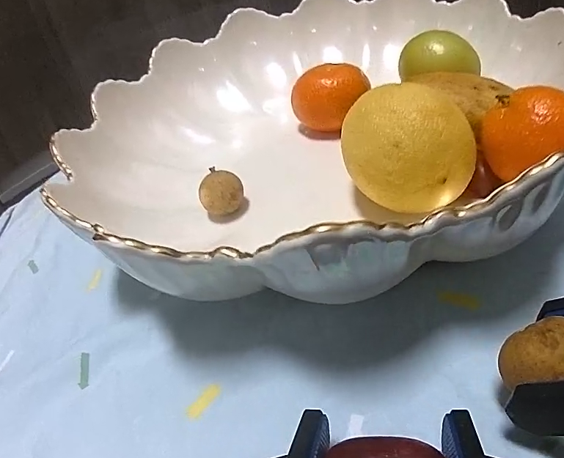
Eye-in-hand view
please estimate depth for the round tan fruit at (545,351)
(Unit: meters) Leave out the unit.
0.100
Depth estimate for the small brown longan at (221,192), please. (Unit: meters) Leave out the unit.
0.210
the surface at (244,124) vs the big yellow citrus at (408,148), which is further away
surface at (244,124)
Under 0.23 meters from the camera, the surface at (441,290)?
yes
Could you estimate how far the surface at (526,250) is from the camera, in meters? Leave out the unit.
0.163
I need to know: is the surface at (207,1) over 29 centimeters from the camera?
yes
